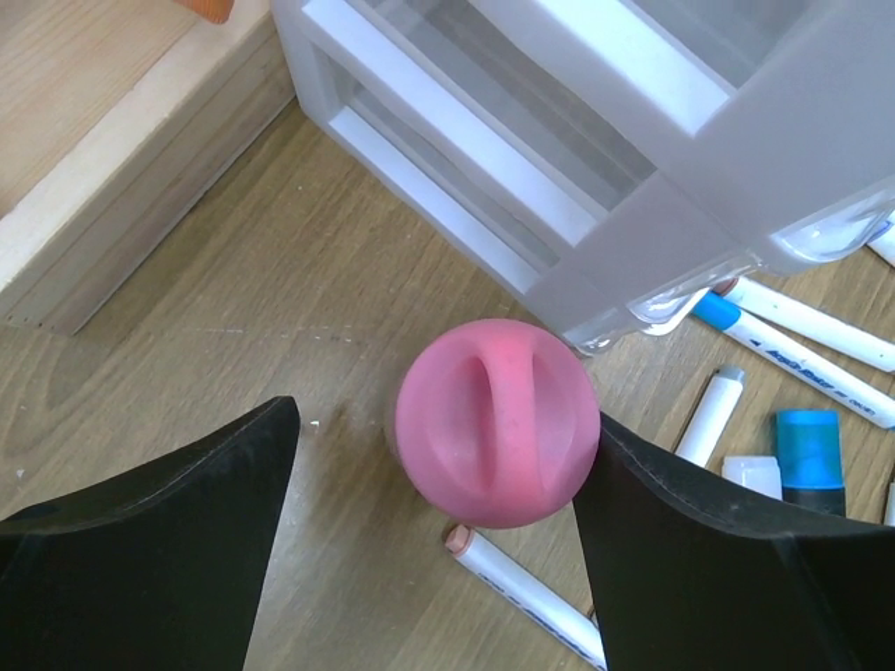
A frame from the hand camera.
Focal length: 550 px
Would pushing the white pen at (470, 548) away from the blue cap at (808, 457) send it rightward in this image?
no

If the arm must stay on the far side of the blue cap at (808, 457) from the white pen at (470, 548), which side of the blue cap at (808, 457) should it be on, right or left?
right

